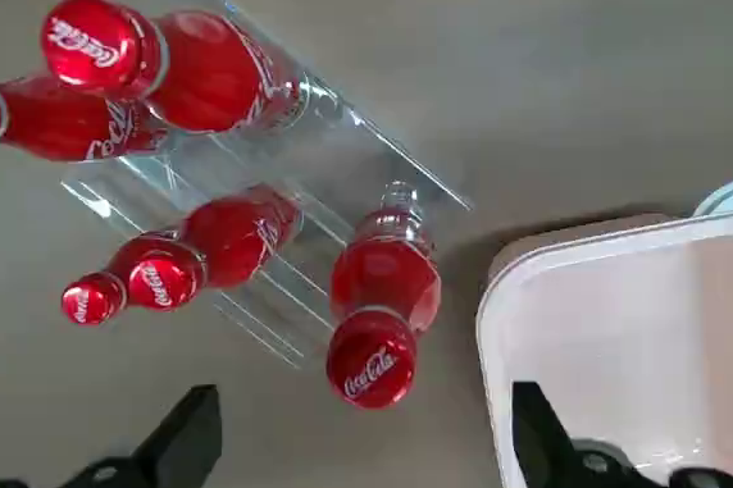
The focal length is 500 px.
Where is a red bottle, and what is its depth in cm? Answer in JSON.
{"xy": [195, 65], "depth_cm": 18.0}
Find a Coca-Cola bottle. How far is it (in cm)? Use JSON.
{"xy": [230, 236], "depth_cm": 26.8}
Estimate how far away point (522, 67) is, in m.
0.448
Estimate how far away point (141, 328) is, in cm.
51.4
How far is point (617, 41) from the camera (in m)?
0.440
